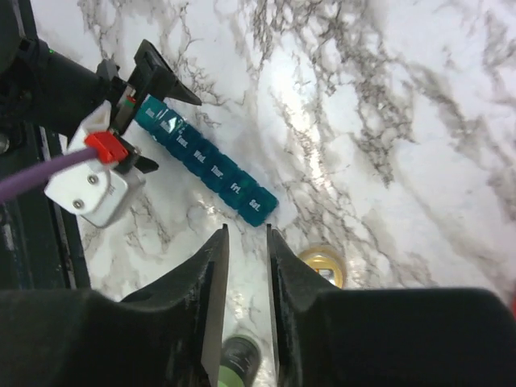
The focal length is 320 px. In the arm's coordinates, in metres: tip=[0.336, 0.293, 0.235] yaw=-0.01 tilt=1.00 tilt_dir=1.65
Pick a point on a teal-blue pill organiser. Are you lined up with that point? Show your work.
Teal-blue pill organiser: pixel (237, 189)
Spot straight below the gripper: (281, 236)
Error right in the image ≈ -0.046 m
Error up in the image ≈ 0.052 m
Image right, in the arm's axes = (cos(yaw), sin(yaw)) = (cos(-0.01), sin(-0.01)) = (1.000, -0.010)
Image up, in the arm's axes = (-sin(yaw), cos(yaw)) = (0.010, 1.000)
Move = error right × image right + error up × image up = -0.046 × (1.000, -0.010) + 0.052 × (0.010, 1.000) = (-0.045, 0.052) m
Target = tip + move = (0.336, 0.293) + (-0.045, 0.052) = (0.291, 0.345) m
Length of the move = √((-0.045)² + 0.052²) = 0.069 m
Lined up (within 0.02 m)? 0.069 ≥ 0.02, so no
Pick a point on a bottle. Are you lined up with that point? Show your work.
Bottle: pixel (240, 359)
Spot straight below the gripper: (281, 236)
Error right in the image ≈ -0.038 m
Error up in the image ≈ -0.116 m
Image right, in the arm's axes = (cos(yaw), sin(yaw)) = (cos(-0.01), sin(-0.01)) = (1.000, -0.010)
Image up, in the arm's axes = (-sin(yaw), cos(yaw)) = (0.010, 1.000)
Move = error right × image right + error up × image up = -0.038 × (1.000, -0.010) + (-0.116) × (0.010, 1.000) = (-0.039, -0.116) m
Target = tip + move = (0.336, 0.293) + (-0.039, -0.116) = (0.297, 0.177) m
Length of the move = √((-0.039)² + (-0.116)²) = 0.122 m
Lined up (within 0.02 m)? 0.122 ≥ 0.02, so no
